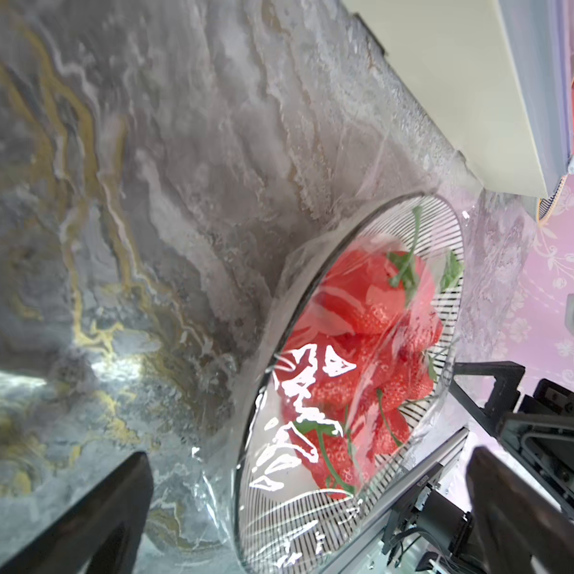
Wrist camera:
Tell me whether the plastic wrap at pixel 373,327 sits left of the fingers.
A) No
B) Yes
A
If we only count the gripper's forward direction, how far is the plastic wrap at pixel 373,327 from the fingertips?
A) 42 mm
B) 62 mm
B
